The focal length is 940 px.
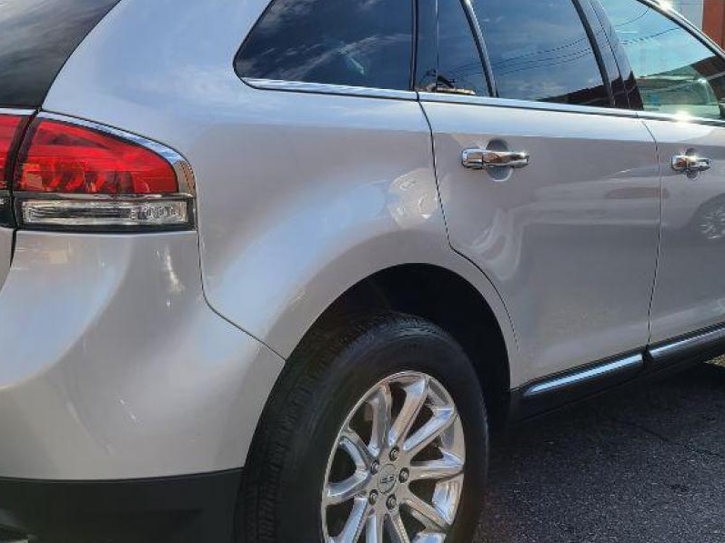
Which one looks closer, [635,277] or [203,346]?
[203,346]

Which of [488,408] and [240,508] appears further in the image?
[488,408]

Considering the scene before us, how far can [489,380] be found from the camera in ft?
9.02

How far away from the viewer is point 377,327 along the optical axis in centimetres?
222

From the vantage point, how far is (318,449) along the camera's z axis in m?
2.04

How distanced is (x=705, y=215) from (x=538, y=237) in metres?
1.10

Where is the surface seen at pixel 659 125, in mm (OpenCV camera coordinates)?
(1023, -503, 3338)

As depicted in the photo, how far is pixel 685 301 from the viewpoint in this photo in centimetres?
348

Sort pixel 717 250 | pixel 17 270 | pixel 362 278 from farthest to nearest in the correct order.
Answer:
pixel 717 250
pixel 362 278
pixel 17 270

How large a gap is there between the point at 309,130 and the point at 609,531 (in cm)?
172

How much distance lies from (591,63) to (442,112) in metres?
0.96

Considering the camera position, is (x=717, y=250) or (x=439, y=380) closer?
(x=439, y=380)

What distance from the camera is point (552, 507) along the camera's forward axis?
320 cm

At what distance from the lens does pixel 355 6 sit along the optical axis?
7.87 feet

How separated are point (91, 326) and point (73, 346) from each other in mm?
51

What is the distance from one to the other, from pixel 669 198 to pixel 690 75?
0.75m

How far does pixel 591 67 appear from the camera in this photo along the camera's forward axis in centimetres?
320

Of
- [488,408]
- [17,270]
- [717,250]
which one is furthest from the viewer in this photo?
[717,250]

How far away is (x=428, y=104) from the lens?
2.46 metres

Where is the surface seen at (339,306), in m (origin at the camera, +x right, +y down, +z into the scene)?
(-0.06, 0.08, 2.27)

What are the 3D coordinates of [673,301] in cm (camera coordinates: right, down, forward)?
(109, 11, 341)

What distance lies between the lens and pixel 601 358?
10.1 ft

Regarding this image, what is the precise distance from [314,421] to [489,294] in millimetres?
743
